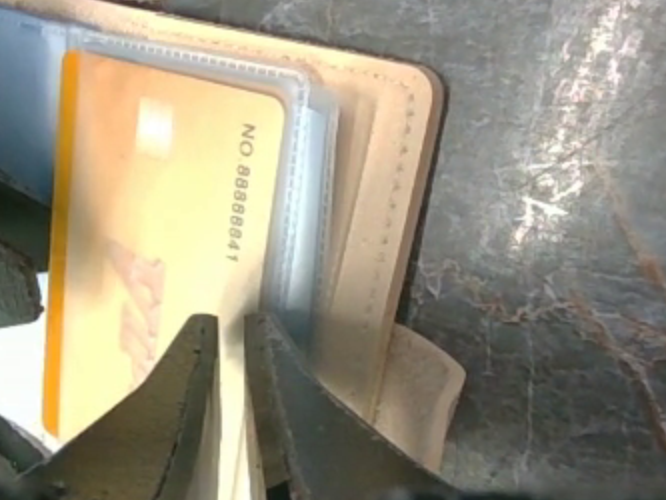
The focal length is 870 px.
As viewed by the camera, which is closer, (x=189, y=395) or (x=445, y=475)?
(x=189, y=395)

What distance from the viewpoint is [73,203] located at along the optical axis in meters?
0.170

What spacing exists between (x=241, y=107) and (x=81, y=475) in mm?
81

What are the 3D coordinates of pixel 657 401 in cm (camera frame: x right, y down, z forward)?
(4.3, 2.0, 12.1)

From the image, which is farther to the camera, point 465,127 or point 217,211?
point 217,211

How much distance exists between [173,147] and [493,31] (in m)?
0.060

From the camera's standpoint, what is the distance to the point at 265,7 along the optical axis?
0.147m

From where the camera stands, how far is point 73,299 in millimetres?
174

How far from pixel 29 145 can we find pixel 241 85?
2.33 inches

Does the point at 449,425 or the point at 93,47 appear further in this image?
the point at 93,47

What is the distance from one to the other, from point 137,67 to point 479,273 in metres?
0.072

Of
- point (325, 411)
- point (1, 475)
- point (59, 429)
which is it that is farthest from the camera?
point (1, 475)

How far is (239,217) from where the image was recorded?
5.87 inches

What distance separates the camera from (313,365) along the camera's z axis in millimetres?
147

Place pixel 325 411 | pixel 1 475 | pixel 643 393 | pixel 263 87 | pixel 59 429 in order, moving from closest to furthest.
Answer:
pixel 325 411
pixel 643 393
pixel 263 87
pixel 59 429
pixel 1 475

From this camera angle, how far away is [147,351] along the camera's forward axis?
6.53 inches

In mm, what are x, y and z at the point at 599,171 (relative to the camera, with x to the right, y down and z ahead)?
(35, -11, 120)

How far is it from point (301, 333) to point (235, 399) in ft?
0.067

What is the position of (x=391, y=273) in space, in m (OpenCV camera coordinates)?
(0.009, 0.004, 0.137)

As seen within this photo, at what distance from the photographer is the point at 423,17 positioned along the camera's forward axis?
0.131 m

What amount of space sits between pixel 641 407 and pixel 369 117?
0.186ft

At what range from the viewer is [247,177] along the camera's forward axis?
0.482 ft

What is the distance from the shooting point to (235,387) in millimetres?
156
